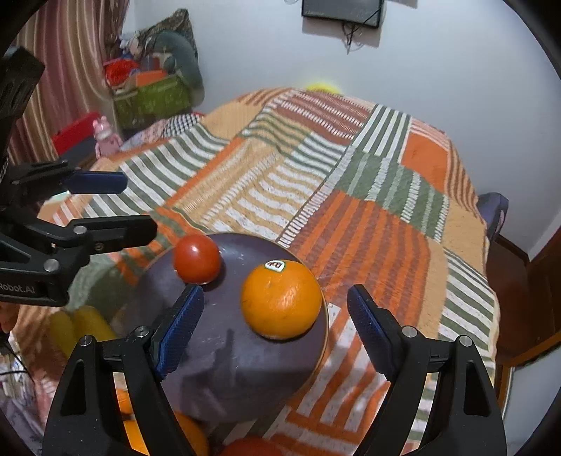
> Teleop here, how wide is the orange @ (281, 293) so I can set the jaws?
2.5 inches
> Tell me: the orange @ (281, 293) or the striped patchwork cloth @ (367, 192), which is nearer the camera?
The orange
